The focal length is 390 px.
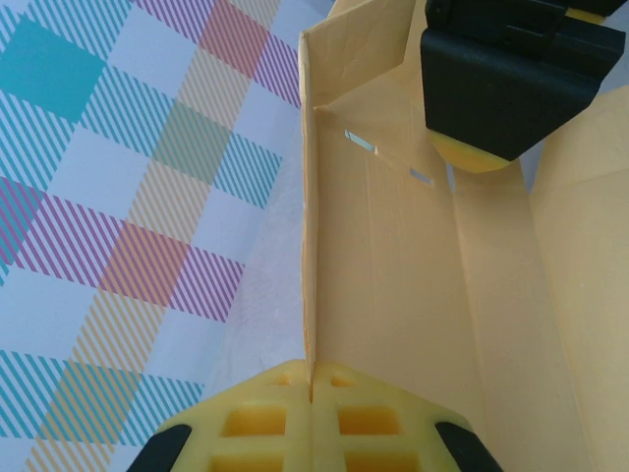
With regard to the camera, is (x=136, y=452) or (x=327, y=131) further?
(x=136, y=452)

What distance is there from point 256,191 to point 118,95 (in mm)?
216

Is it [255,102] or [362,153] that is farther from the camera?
[255,102]

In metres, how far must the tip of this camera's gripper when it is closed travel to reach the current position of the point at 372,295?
0.049

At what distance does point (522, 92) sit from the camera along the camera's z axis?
12.7 cm

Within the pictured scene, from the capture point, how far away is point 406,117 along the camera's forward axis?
0.172 m

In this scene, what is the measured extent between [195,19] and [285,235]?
331 millimetres

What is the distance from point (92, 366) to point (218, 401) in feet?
1.561

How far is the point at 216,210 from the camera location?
54.4 cm

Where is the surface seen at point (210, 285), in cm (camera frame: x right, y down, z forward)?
(-13.7, 6.7, 53.8)

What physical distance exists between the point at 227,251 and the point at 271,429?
0.492 m

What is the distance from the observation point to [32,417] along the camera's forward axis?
1.404 ft

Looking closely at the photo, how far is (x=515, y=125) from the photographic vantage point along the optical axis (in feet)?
0.453

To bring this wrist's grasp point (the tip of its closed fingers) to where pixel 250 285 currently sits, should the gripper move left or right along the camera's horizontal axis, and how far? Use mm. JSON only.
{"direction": "left", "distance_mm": 79}

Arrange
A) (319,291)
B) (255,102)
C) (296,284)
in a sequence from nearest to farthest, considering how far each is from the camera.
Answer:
(319,291) → (296,284) → (255,102)

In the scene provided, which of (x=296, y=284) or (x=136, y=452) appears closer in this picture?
(x=296, y=284)

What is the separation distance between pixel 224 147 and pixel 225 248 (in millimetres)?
145

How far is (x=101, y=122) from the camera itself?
1.537 feet

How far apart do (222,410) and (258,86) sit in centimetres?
58.0

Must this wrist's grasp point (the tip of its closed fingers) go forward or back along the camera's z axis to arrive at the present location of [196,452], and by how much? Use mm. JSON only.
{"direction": "back", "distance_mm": 37}

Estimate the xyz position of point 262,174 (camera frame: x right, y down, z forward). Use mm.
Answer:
(-69, -95, 583)

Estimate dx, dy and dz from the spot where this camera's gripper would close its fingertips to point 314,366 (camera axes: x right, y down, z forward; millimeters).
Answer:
(1, -7, -7)

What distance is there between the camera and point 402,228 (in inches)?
6.00

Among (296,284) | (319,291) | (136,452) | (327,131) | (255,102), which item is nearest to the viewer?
(319,291)

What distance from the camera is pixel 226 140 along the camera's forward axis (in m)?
0.554

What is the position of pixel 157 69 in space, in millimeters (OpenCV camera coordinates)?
(-199, -221, 505)

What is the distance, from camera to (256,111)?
57.9 centimetres
